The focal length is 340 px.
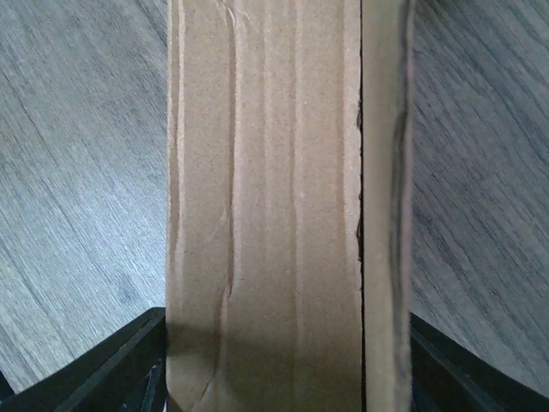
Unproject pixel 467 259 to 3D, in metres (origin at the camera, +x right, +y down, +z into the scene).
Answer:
(0.097, 0.027, 0.166)

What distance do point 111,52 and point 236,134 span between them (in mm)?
147

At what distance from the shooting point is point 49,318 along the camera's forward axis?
0.605 ft

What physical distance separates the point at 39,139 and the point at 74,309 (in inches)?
3.79

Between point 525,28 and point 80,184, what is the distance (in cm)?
24.3

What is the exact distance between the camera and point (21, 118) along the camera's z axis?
18.5 cm

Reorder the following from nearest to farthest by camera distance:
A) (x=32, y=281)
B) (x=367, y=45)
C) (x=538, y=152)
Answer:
(x=367, y=45), (x=538, y=152), (x=32, y=281)

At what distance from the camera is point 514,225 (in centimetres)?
16.4

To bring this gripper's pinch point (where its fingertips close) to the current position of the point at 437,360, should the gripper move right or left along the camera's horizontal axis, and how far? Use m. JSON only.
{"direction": "right", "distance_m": 0.030}

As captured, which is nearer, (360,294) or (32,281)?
(360,294)

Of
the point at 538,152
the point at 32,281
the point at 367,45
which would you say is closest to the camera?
the point at 367,45

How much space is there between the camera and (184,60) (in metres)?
0.080

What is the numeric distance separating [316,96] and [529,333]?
17.1 cm

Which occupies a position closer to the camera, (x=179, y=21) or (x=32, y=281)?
(x=179, y=21)

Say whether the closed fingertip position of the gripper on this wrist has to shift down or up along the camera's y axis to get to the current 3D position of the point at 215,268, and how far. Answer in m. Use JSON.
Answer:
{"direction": "up", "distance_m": 0.020}

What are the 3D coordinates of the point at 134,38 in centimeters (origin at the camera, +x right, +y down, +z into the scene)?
(-7.5, -9.1, 18.0)

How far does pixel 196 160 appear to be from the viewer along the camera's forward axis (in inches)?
3.11

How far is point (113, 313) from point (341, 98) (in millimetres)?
169

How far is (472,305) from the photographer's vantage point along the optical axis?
16.6cm

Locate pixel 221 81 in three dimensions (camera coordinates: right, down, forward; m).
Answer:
(-0.012, -0.029, 0.079)

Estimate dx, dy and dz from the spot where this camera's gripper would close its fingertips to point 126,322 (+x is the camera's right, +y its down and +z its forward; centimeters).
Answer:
(-8.1, 2.9, 8.6)

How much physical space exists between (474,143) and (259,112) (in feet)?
0.448

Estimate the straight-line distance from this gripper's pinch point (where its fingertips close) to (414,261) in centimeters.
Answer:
10.2

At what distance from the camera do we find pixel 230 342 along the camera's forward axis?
3.03 inches

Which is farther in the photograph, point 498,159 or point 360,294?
point 498,159

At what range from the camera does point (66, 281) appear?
18.3 cm

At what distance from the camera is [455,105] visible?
0.166 metres
